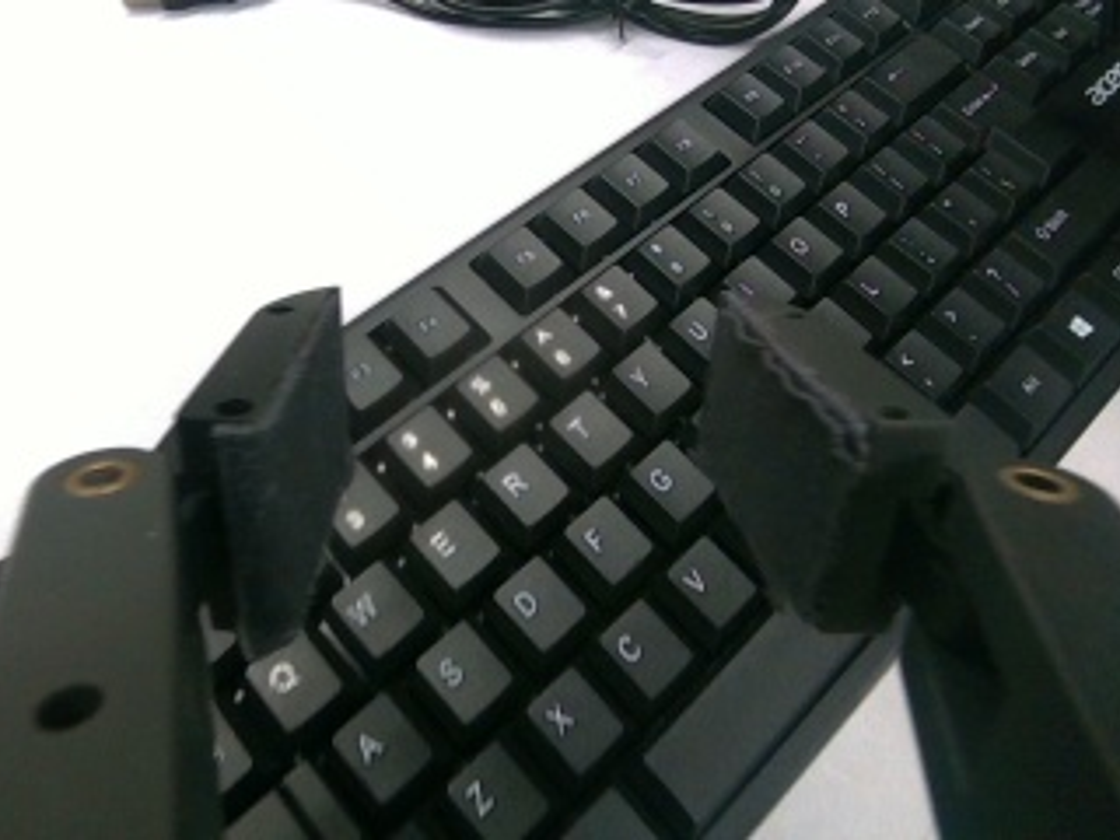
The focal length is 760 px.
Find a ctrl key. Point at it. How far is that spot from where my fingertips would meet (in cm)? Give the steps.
Where the fingertips would meet: at (509, 386), depth ≈ 10.8 cm
Ctrl key: at (1023, 393), depth ≈ 17.1 cm
Ahead = object depth − fingertip depth = 17.1 − 10.8 = 6.3 cm
Right of the fingertips ≈ 11.9 cm
Down from the fingertips ≈ -0.1 cm
Straight-line distance = √(ahead² + right² + down²) = √(6.3² + 11.9² + (-0.1)²) = 13.5 cm
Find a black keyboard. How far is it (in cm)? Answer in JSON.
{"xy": [544, 680], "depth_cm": 14.1}
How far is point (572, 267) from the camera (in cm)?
18.2
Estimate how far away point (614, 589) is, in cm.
14.5
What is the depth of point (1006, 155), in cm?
20.5
